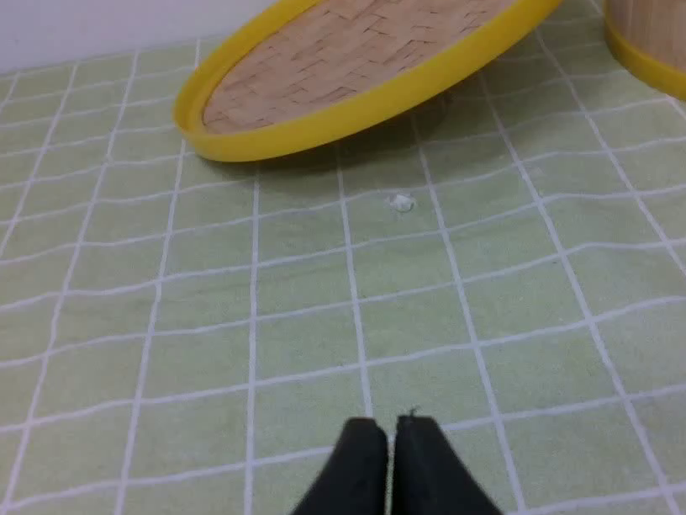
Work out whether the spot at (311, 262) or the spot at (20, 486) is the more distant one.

The spot at (311, 262).

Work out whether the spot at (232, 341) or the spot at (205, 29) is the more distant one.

The spot at (205, 29).

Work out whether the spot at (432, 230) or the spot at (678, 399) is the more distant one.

The spot at (432, 230).

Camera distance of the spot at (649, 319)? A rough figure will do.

~30 centimetres.

